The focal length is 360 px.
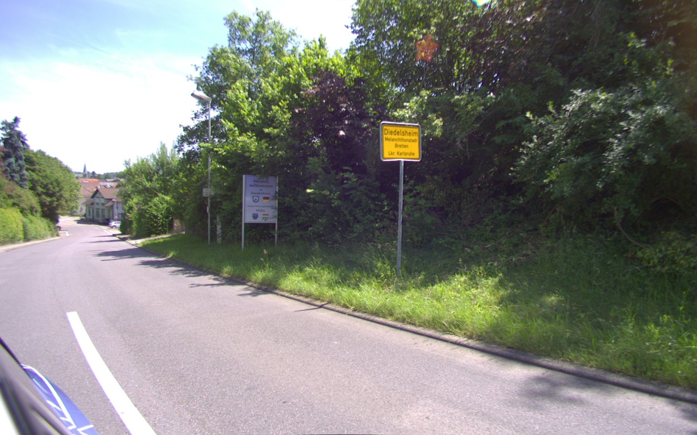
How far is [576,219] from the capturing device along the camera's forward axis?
649 cm

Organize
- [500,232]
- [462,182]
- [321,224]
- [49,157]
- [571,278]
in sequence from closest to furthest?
[571,278] < [500,232] < [462,182] < [321,224] < [49,157]

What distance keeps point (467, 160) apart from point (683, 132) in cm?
472

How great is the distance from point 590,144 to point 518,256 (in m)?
2.22

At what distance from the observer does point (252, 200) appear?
38.3 feet

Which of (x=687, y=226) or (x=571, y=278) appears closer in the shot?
(x=571, y=278)

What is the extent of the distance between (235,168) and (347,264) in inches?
250

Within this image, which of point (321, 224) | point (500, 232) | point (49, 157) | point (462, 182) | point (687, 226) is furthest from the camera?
point (49, 157)

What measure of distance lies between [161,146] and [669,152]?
114ft

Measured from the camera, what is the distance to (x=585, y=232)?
635 centimetres

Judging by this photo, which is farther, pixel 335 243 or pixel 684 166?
pixel 335 243

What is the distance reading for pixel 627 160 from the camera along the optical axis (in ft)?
15.9

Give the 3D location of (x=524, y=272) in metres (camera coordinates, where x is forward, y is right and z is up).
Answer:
(5.99, 2.99, -0.90)

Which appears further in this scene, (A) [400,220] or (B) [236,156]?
(B) [236,156]

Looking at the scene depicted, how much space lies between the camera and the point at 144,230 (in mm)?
29756

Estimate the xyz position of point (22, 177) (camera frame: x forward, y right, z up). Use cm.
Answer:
(4954, -4385, 511)

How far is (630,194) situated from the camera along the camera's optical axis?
5880mm

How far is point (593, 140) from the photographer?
6.12 meters

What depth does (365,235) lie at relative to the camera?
9.08 meters

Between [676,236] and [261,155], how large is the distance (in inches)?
379

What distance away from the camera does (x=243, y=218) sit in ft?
42.5

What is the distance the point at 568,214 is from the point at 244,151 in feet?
32.6

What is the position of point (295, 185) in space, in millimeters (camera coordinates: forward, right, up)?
(11912, -1560, 976)
